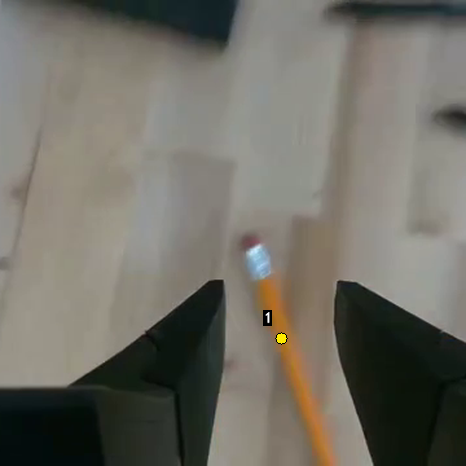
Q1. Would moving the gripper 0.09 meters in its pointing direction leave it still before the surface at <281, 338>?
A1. No.

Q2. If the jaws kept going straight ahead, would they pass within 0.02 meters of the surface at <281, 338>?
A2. No.

